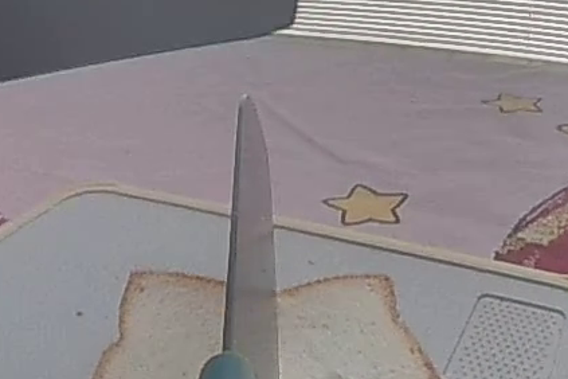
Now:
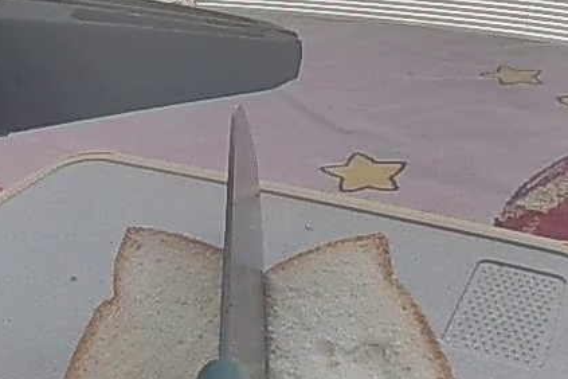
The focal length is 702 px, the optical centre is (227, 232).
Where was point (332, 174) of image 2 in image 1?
[334, 206]
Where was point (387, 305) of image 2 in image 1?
[389, 343]
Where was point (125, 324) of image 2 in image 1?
[132, 362]
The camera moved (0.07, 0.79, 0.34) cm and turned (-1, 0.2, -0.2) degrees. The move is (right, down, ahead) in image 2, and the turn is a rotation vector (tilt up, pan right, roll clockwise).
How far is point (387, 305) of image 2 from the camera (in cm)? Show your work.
Match in image 1: (389, 343)
Lens distortion: small
Corrected for the turn = (389, 343) rotated by (1, -0.2, 0.2) degrees = (386, 331)
Shift in y = 331 - 305 = 26 px
Pixels from centre = 331 - 232 = 99 px
Depth = (focal length · move down - pixels from centre · move ahead) / shift = (702 · 0.79 - 99 · 0.34) / 26 = (554.58 - 33.66) / 26 = 520.92 / 26 = 20.0 cm
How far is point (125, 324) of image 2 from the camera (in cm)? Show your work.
Match in image 1: (132, 362)
Lens distortion: small
Corrected for the turn = (132, 362) rotated by (1, -0.2, 0.2) degrees = (129, 349)
Shift in y = 349 - 324 = 25 px
Pixels from centre = 349 - 232 = 117 px
Depth = (focal length · move down - pixels from centre · move ahead) / shift = (702 · 0.79 - 117 · 0.34) / 25 = (554.58 - 39.78) / 25 = 514.8 / 25 = 20.6 cm
